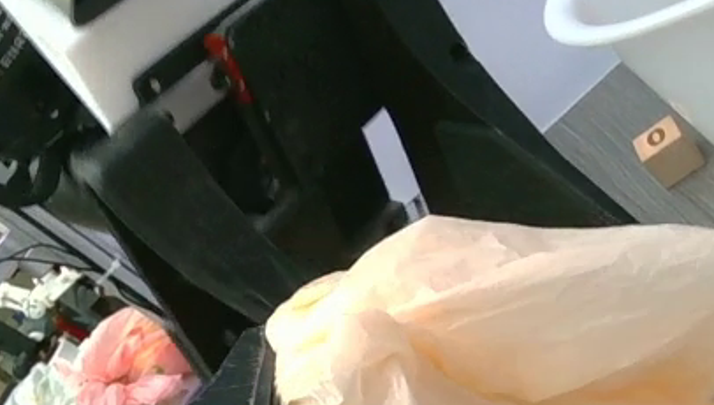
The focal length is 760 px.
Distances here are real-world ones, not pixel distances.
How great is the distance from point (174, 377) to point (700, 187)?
54.6 centimetres

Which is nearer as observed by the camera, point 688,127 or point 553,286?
point 553,286

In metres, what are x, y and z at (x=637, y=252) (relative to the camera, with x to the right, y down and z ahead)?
(0.040, 0.007, 0.112)

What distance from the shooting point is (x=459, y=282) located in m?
0.113

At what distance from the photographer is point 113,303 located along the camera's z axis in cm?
136.9

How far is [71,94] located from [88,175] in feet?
0.288

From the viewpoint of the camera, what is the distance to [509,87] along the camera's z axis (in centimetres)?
78.5

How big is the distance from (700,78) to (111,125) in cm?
34.9

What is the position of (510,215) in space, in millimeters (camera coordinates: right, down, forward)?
(43, 4, 220)

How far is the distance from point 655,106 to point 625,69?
0.081 meters

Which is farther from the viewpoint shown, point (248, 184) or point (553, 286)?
point (248, 184)

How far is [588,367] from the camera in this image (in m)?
0.113

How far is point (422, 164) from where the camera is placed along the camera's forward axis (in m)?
0.232

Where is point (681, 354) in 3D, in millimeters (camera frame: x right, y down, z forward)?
(48, 23, 115)

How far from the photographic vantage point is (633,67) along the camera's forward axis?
45.2cm

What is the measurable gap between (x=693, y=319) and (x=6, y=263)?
2.592 ft

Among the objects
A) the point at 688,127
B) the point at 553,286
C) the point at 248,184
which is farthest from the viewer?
the point at 688,127

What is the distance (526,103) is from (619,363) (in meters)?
0.702

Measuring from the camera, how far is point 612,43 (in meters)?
0.417

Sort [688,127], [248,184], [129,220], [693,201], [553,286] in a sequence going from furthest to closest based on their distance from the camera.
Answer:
[688,127], [693,201], [248,184], [129,220], [553,286]

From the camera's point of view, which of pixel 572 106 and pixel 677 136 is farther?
pixel 572 106

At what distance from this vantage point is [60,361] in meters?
1.061

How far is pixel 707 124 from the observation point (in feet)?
1.540
